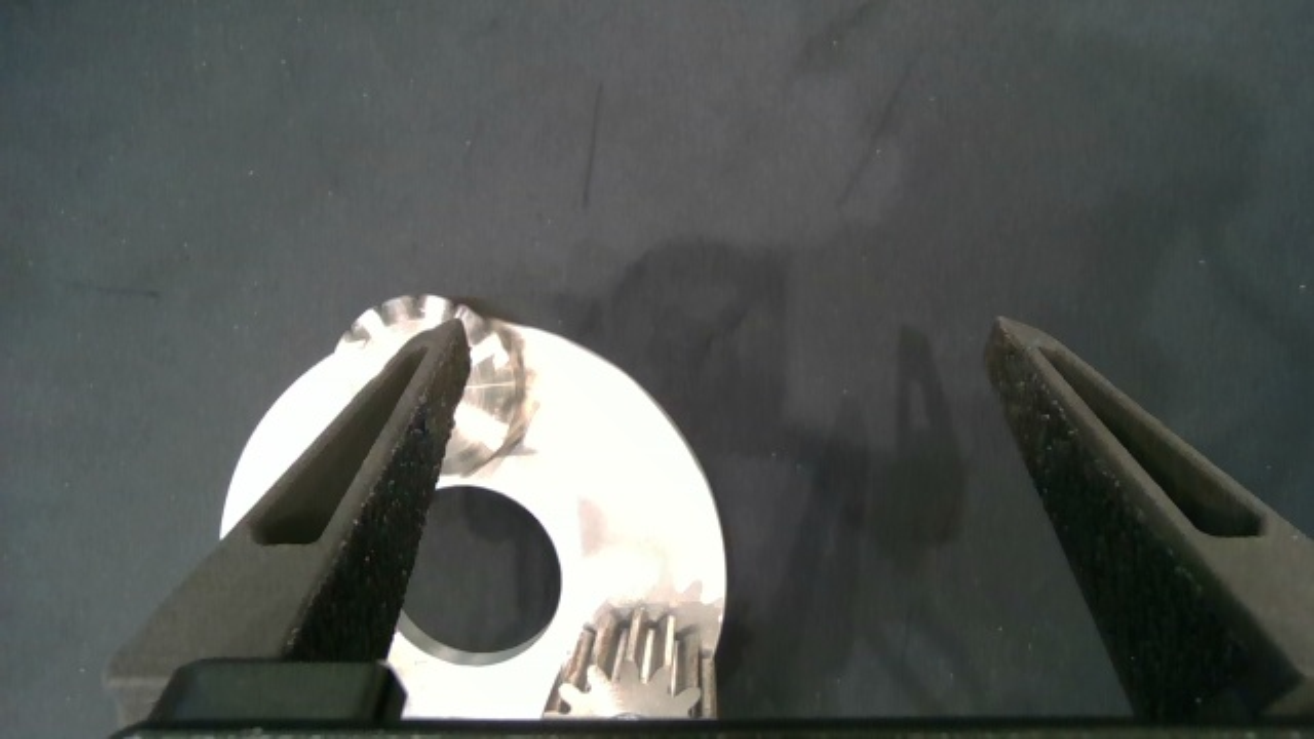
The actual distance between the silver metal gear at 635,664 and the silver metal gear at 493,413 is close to 7.1 cm.
